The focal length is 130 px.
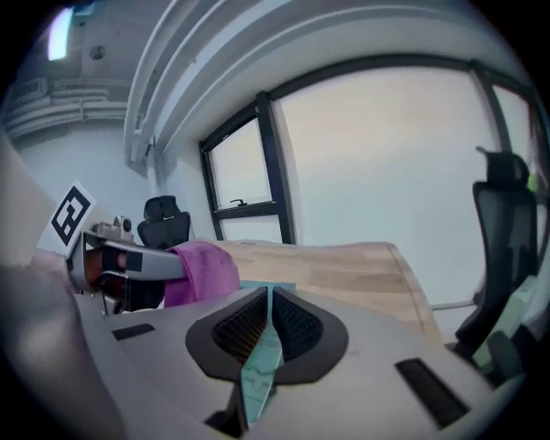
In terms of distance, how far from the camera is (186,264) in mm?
120

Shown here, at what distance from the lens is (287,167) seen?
0.920m

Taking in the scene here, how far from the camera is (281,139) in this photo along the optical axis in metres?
0.885

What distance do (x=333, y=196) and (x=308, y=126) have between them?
20.21 inches

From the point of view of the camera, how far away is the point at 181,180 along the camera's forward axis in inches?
43.71

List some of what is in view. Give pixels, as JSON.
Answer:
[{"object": "cloth", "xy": [202, 271]}, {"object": "book", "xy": [259, 370]}]

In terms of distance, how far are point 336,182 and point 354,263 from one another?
1.936 ft

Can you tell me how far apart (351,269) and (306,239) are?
649 millimetres

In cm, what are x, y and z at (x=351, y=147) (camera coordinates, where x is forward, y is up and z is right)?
(67.6, 45.4, 47.5)

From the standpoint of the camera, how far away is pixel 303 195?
0.910 m

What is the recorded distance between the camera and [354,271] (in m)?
0.315

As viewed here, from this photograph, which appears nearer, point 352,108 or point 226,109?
point 352,108

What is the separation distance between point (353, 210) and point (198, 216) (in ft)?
4.489

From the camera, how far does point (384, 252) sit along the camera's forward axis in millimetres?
357

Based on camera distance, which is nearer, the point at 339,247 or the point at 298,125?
the point at 339,247

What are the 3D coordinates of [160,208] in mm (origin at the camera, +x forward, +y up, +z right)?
(838, 97, -908)

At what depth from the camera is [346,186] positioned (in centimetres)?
75.1
